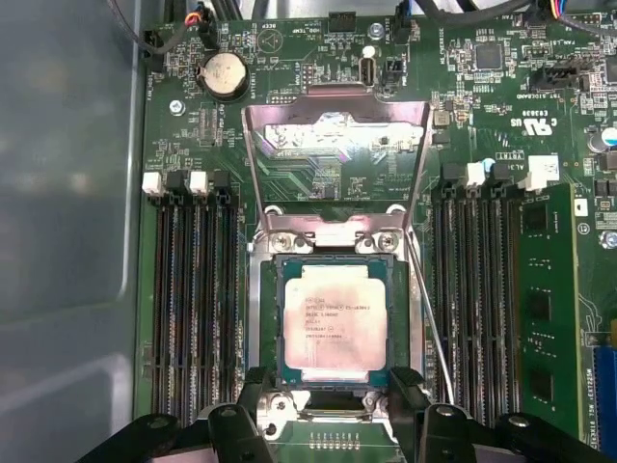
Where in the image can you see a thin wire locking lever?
(431, 318)

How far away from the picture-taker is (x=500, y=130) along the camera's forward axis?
0.568 feet

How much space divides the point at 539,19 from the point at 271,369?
0.197 m

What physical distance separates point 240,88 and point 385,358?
0.448ft

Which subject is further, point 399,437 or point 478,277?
point 478,277

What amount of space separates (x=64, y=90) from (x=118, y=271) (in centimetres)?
7.4

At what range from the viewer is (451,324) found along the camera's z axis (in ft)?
0.542

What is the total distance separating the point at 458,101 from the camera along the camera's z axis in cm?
17.5

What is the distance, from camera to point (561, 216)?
138 mm

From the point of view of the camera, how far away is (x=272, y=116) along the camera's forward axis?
147 mm

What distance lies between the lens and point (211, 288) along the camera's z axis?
17.2 cm

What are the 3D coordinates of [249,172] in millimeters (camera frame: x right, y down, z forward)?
(-26, -29, 177)

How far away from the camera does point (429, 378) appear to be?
0.165 m

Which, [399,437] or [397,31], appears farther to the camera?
[397,31]

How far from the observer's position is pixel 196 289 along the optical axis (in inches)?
6.79

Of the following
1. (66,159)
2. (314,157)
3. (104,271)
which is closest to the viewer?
(66,159)

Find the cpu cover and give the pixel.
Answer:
(333, 103)

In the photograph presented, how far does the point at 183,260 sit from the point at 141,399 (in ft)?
0.212

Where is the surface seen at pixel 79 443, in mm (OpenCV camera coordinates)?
(-85, 78, 143)
